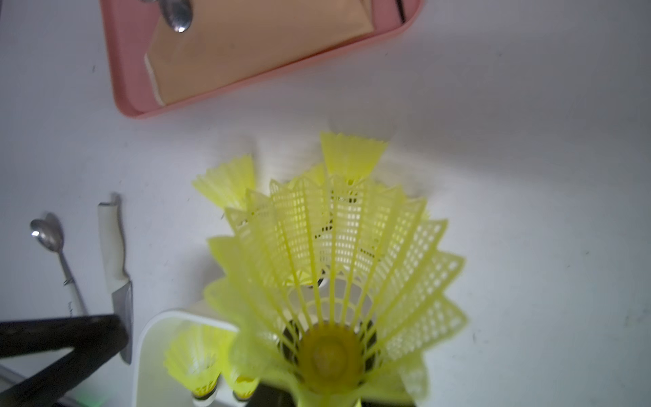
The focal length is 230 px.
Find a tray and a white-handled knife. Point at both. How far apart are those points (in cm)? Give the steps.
Tray: at (130, 17), depth ≈ 28.7 cm
White-handled knife: at (112, 242), depth ≈ 29.2 cm
Difference across the image ≈ 26.6 cm
Depth difference = 29.2 - 28.7 = 0.5 cm
Distance = √(difference across the image² + depth difference²) = √(26.6² + 0.5²) = 26.6 cm
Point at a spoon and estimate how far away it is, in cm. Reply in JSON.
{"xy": [53, 242], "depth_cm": 31.5}
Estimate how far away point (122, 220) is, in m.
0.301
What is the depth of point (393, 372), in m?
0.075
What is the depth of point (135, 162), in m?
0.296
